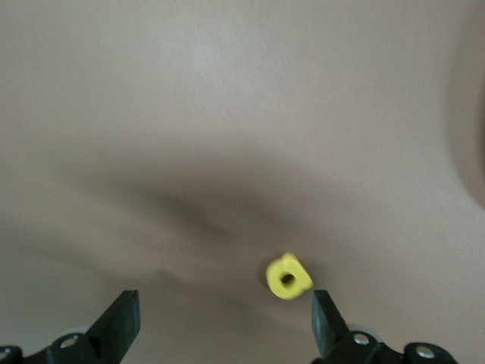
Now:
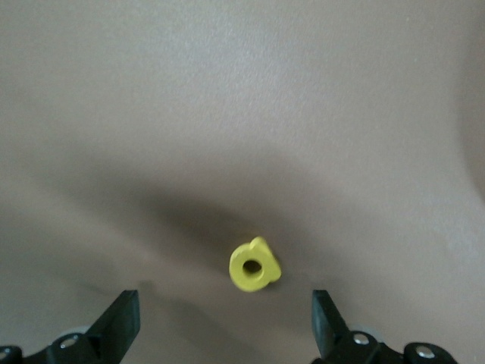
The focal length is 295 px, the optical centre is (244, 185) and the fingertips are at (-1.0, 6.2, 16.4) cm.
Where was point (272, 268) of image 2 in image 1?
[303, 278]
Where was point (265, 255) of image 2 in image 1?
[297, 267]
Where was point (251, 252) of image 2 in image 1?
[285, 267]
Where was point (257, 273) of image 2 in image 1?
[291, 283]
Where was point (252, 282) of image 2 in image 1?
[288, 291]
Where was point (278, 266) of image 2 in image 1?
[309, 274]
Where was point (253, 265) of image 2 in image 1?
[288, 277]
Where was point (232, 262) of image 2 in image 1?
[270, 276]
